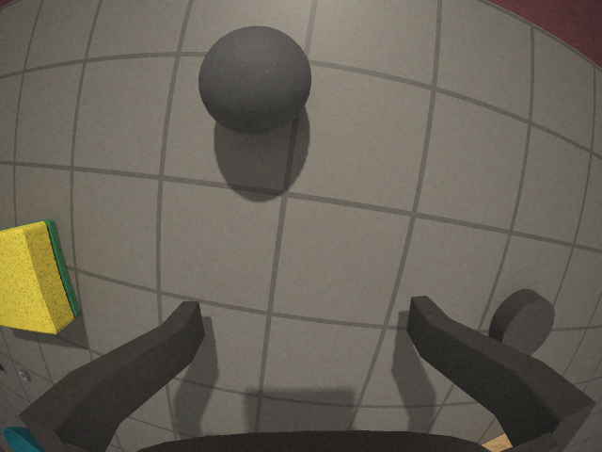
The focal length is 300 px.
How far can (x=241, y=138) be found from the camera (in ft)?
0.393

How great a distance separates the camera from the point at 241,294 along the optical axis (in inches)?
5.33

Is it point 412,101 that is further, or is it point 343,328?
point 343,328

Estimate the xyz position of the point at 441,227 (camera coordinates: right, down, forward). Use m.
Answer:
(0.063, 0.001, 0.126)

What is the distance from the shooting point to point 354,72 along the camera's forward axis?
112 mm

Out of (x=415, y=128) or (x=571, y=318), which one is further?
(x=571, y=318)

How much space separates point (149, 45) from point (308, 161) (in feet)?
0.304

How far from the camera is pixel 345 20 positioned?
10.7 cm

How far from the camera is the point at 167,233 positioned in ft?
0.425

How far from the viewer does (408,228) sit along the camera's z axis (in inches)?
4.99

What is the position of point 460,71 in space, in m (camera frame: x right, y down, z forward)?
(0.071, -0.069, 0.110)

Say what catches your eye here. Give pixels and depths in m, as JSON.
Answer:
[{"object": "nut", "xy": [24, 374], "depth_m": 0.156}, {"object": "ball", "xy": [255, 80], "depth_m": 0.079}, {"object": "sponge", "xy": [35, 280], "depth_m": 0.110}, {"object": "cap", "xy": [523, 321], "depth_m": 0.122}]

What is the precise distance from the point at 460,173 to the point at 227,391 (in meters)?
0.164

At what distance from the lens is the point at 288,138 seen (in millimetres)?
119

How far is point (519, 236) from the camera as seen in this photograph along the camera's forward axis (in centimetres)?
12.7

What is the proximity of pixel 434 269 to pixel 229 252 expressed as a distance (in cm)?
9.4

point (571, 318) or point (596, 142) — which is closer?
point (596, 142)

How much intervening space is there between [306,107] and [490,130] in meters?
0.085
